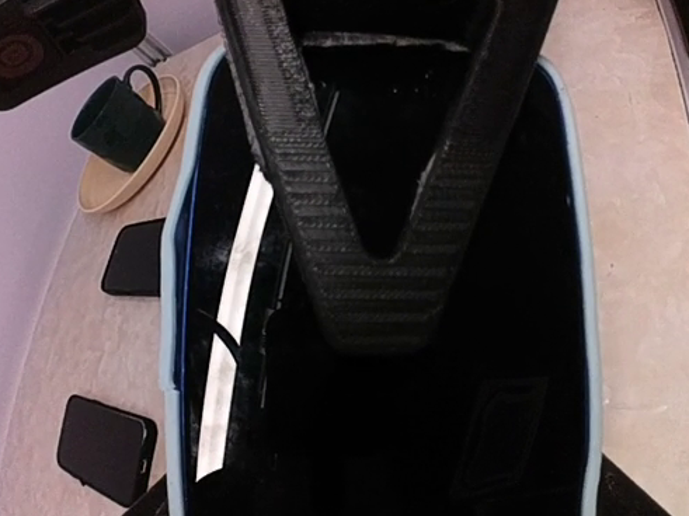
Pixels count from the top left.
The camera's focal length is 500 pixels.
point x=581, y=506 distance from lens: 67 millimetres
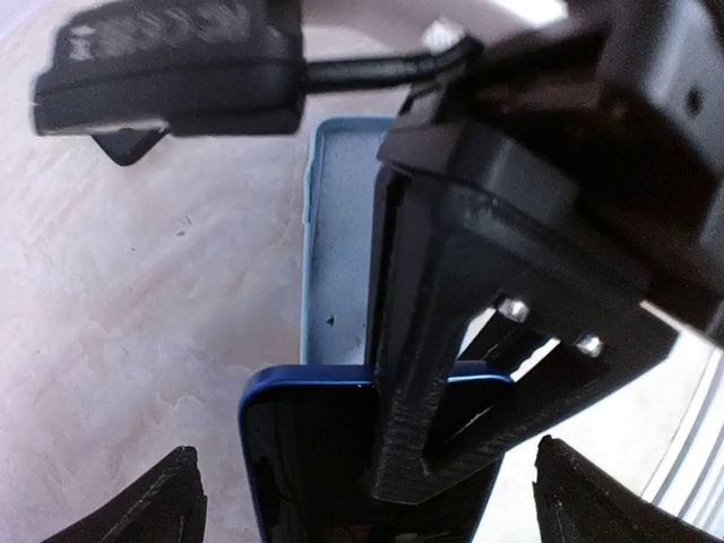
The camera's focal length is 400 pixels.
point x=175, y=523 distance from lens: 79 millimetres
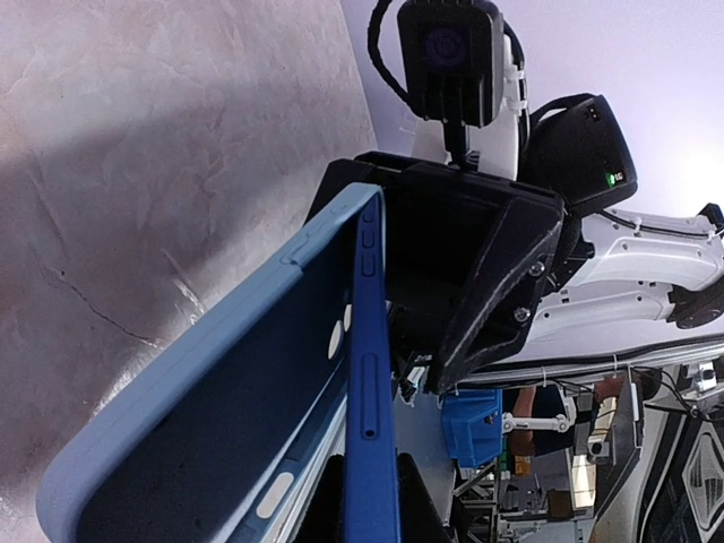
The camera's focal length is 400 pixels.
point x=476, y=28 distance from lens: 112 millimetres
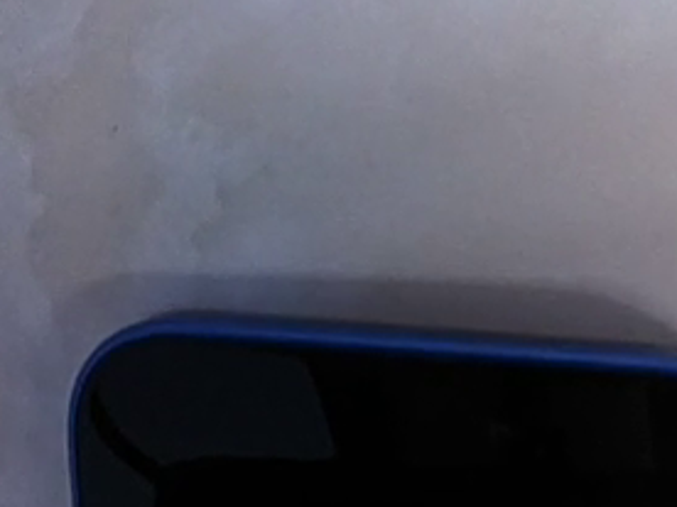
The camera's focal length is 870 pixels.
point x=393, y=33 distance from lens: 82 millimetres
